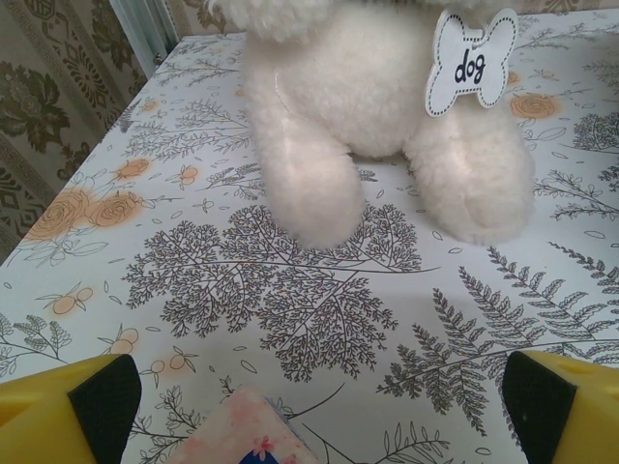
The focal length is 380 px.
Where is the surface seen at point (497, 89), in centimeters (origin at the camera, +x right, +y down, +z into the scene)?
(7.5, -5.9, 15.3)

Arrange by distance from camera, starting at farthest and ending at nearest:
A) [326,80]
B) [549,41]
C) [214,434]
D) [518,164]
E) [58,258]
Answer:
[549,41]
[58,258]
[518,164]
[326,80]
[214,434]

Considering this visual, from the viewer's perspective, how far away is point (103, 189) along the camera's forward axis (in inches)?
9.96

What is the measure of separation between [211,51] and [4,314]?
0.936 ft

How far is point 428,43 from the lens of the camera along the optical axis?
0.408 feet

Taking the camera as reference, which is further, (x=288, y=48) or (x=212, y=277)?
(x=212, y=277)

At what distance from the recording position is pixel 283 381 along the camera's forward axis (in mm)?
157

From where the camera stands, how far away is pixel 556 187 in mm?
204

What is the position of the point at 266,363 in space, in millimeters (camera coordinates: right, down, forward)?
(-20, 57, 162)

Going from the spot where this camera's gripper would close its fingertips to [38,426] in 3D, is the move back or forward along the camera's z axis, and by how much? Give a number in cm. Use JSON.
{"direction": "back", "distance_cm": 3.1}

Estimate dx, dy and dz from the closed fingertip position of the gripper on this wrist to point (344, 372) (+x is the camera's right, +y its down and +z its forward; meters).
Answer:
(0.011, 0.024, 0.062)

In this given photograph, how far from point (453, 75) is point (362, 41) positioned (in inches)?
1.39

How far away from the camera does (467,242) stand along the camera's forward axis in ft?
0.616

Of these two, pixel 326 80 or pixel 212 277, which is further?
pixel 212 277

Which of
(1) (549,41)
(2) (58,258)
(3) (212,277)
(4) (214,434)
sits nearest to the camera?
(4) (214,434)

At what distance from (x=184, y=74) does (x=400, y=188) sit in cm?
24.1

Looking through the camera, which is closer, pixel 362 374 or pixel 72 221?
pixel 362 374

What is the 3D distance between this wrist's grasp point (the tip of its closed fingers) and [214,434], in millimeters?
53

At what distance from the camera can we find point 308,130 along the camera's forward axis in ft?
0.547

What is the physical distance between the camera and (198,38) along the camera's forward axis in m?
0.391

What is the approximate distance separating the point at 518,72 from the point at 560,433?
28.1cm

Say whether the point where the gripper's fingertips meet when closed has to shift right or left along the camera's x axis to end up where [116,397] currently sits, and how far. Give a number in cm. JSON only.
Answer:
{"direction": "left", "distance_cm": 4.7}

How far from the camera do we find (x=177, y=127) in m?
0.289

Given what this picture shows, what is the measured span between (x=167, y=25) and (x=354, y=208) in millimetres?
375

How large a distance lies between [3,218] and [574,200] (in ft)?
1.270

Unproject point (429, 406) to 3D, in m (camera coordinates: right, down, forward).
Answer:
(0.045, 0.067, 0.143)

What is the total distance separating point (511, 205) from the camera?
0.172m
